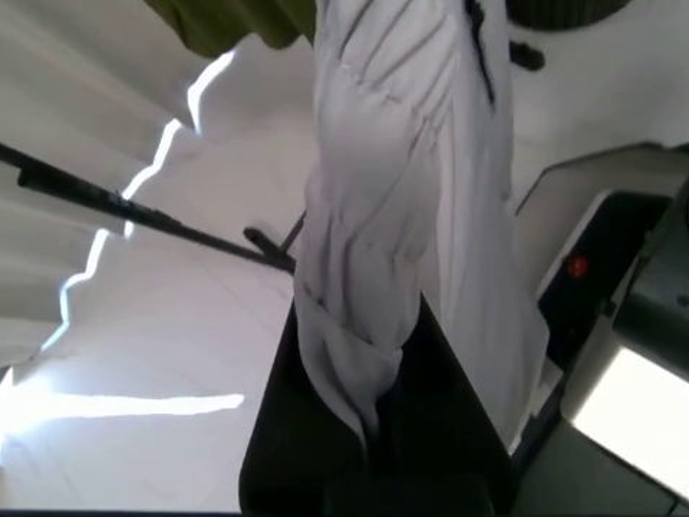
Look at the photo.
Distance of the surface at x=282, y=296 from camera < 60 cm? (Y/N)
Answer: N
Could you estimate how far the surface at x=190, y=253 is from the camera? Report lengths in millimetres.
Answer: about 1359 mm
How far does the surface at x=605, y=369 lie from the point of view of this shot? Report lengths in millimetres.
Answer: about 247 mm
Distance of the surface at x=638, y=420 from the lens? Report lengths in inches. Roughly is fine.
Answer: about 9 in
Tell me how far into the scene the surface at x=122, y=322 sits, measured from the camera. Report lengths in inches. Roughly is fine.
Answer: about 55 in
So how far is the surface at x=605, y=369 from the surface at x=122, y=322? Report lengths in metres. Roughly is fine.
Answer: about 1.42 m
